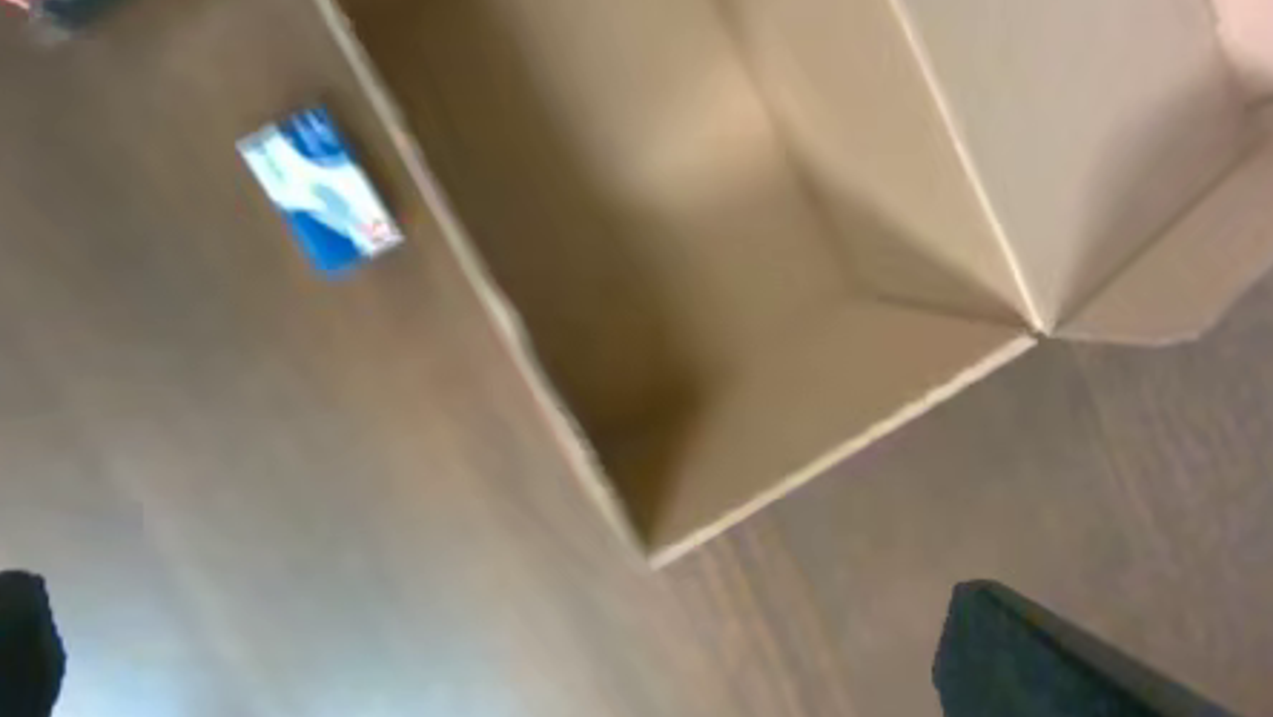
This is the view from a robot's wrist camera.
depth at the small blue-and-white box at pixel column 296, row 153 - 0.32 m
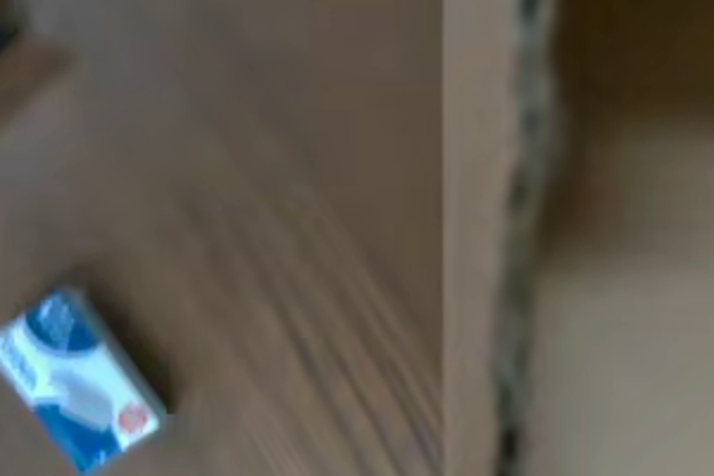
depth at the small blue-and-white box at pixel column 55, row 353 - 0.24 m
